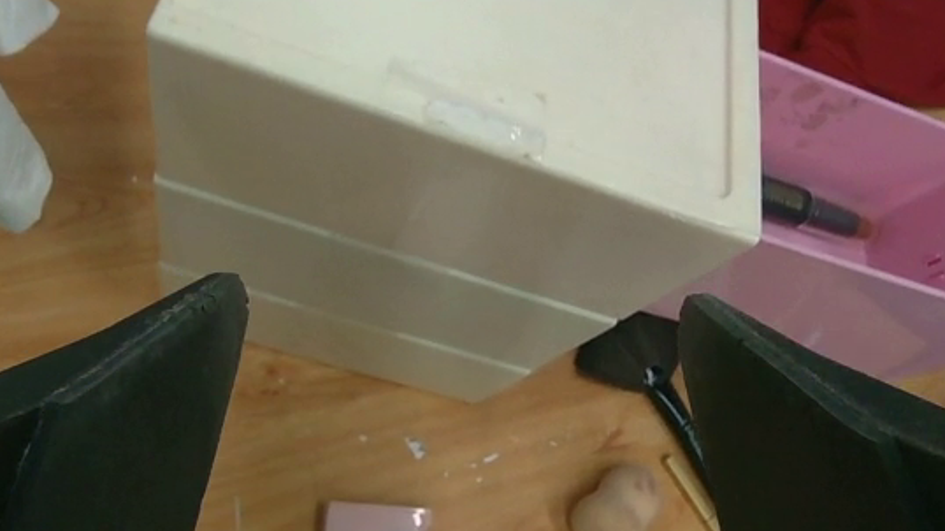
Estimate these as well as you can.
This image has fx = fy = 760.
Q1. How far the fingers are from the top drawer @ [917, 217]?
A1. 243 mm.

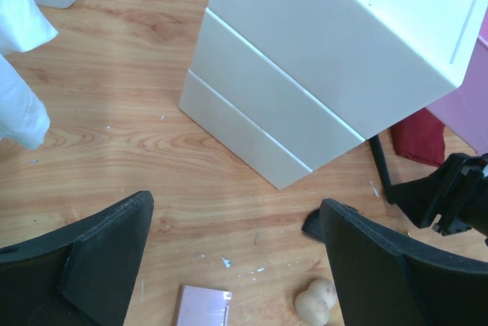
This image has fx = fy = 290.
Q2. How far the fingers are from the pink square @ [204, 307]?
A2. 197 mm.

